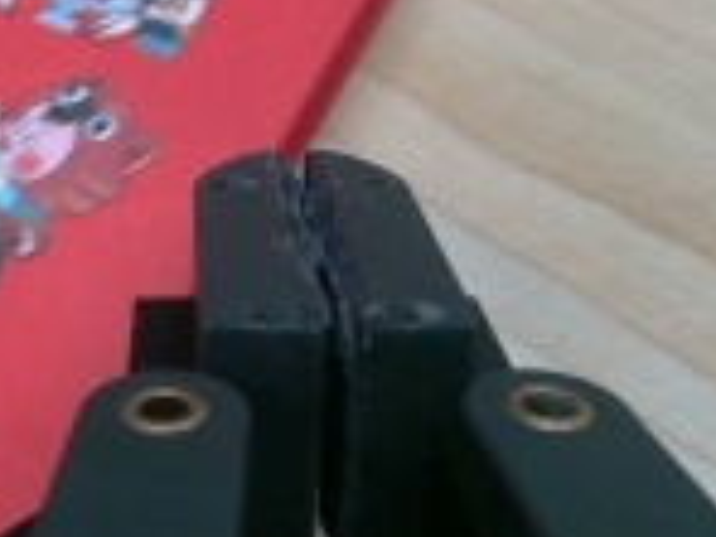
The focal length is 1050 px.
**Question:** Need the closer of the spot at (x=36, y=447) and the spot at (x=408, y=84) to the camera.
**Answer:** the spot at (x=36, y=447)

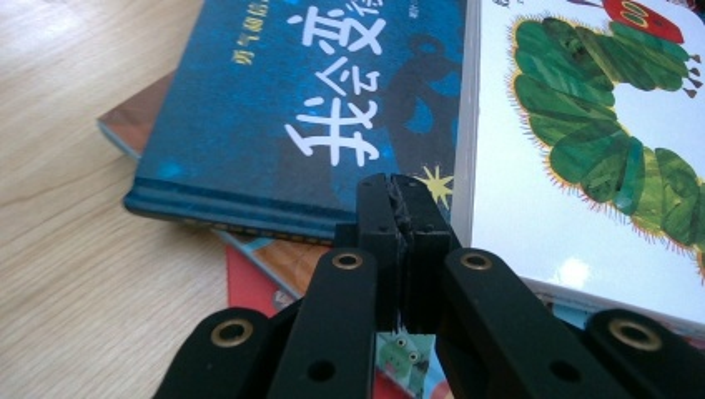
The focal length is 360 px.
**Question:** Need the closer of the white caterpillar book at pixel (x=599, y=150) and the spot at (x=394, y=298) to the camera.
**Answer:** the spot at (x=394, y=298)

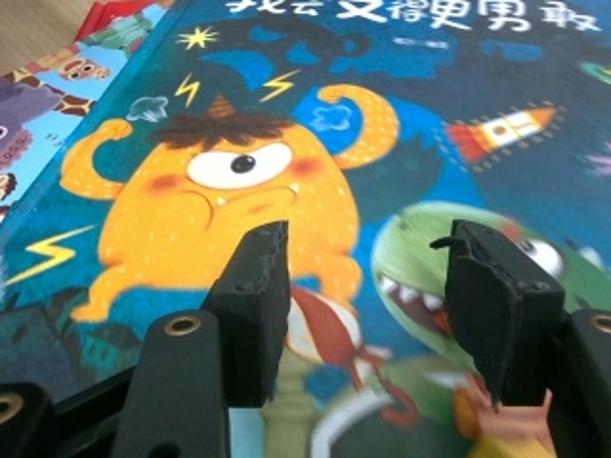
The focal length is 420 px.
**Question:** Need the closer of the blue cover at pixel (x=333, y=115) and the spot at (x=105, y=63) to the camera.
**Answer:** the blue cover at pixel (x=333, y=115)

